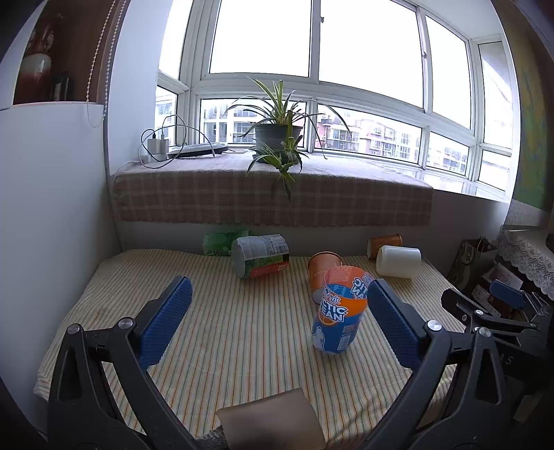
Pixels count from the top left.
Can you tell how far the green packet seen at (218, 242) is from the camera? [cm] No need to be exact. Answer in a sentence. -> Its depth is about 49 centimeters.
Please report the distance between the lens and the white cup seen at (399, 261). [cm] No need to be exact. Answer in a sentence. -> I'd estimate 41 centimeters.
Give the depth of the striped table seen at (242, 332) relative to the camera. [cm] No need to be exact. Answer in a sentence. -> I'd estimate 29 centimeters.
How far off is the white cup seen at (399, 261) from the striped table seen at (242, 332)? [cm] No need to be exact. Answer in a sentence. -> My estimate is 35 centimeters.
